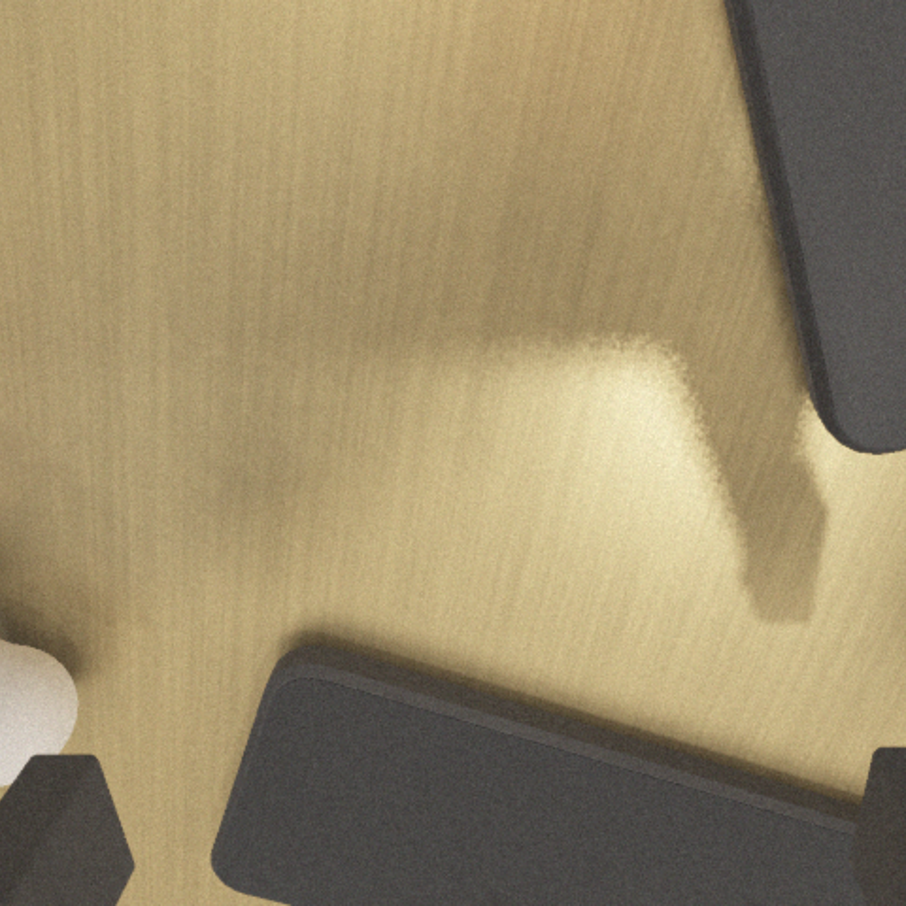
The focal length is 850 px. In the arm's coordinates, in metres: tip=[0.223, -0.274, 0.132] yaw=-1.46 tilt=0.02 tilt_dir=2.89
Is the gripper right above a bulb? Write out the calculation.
Bulb: at (6, 708)
Going straight down, the gripper lands at: (504, 632)
Gap right in the image ≈ -0.084 m
Gap up in the image ≈ -0.001 m
Image right, in the arm's axes = (cos(yaw), sin(yaw)) = (cos(-1.46), sin(-1.46)) = (0.111, -0.994)
Image up, in the arm's axes = (-sin(yaw), cos(yaw)) = (0.994, 0.111)
Move = gap right × image right + gap up × image up = -0.084 × (0.111, -0.994) + (-0.001) × (0.994, 0.111) = (-0.010, 0.083) m
New position = tip + move = (0.223, -0.274) + (-0.010, 0.083) = (0.213, -0.191) m
Length of the move = √((-0.010)² + 0.083²) = 0.084 m
Lined up (within 0.02 m)? 0.084 ≥ 0.02, so no
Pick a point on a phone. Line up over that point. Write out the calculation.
Phone: at (501, 806)
Going straight down, the gripper lands at: (504, 632)
Gap right in the image ≈ -0.002 m
Gap up in the image ≈ -0.037 m
Image right, in the arm's axes = (cos(yaw), sin(yaw)) = (cos(-1.46), sin(-1.46)) = (0.111, -0.994)
Image up, in the arm's axes = (-sin(yaw), cos(yaw)) = (0.994, 0.111)
Move = gap right × image right + gap up × image up = -0.002 × (0.111, -0.994) + (-0.037) × (0.994, 0.111) = (-0.037, -0.002) m
New position = tip + move = (0.223, -0.274) + (-0.037, -0.002) = (0.186, -0.276) m
Length of the move = √((-0.037)² + (-0.002)²) = 0.037 m
Lined up before the move (within 0.02 m)? 0.037 ≥ 0.02, so no
